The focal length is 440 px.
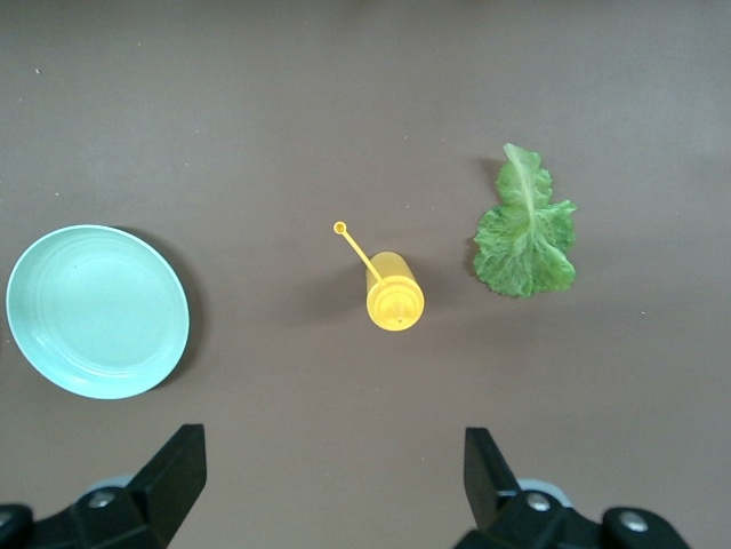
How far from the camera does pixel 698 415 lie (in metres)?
0.538

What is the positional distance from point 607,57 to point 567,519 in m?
0.499

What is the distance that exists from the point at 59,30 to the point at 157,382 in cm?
38.3

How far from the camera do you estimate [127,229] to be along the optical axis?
48.9 cm

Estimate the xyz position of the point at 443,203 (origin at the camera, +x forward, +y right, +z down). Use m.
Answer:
(0.486, 0.083, -0.080)

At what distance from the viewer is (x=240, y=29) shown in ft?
1.476

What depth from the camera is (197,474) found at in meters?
0.143

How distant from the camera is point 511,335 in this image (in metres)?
0.517

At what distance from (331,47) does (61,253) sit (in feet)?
1.211

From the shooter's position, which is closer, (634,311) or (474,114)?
(474,114)

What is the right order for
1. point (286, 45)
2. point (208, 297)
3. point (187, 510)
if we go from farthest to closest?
point (208, 297)
point (286, 45)
point (187, 510)

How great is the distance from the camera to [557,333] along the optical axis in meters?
0.517

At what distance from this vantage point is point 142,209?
485 millimetres

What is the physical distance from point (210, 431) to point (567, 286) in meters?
0.453

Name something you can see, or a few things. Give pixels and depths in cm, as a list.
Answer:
- yellow squeeze bottle (394, 300): 35.6 cm
- mint-green plate (98, 311): 50.3 cm
- green lettuce leaf (525, 235): 47.4 cm

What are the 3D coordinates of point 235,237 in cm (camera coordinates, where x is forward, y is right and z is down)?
(49.1, -14.7, -4.3)

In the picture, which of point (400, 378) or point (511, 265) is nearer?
point (511, 265)

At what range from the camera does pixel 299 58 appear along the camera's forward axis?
0.455 m
